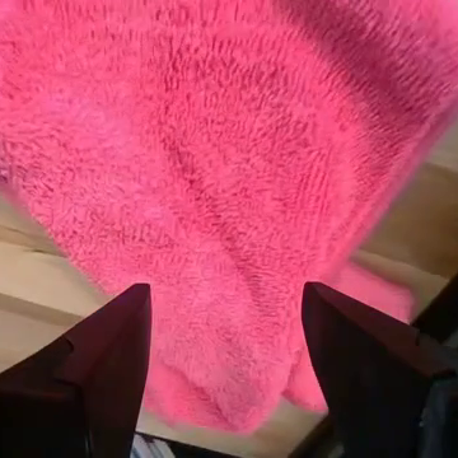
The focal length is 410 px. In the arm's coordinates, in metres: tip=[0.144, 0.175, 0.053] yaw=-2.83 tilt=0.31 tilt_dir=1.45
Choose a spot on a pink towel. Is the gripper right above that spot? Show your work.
Pink towel: pixel (204, 131)
Going straight down, the gripper lands at: (240, 210)
Error right in the picture ≈ -0.013 m
Error up in the picture ≈ 0.027 m
Picture right, in the arm's axes = (cos(yaw), sin(yaw)) = (cos(-2.83), sin(-2.83)) = (-0.952, -0.307)
Picture up, in the arm's axes = (-sin(yaw), cos(yaw)) = (0.307, -0.952)
Move = error right * picture right + error up * picture up = -0.013 * (-0.952, -0.307) + 0.027 * (0.307, -0.952) = (0.021, -0.022) m
Target = tip + move = (0.144, 0.175) + (0.021, -0.022) = (0.165, 0.153) m
Length of the move = sqrt(0.021^2 + (-0.022)^2) = 0.030 m
Lined up (within 0.02 m)? 0.030 >= 0.02, so no
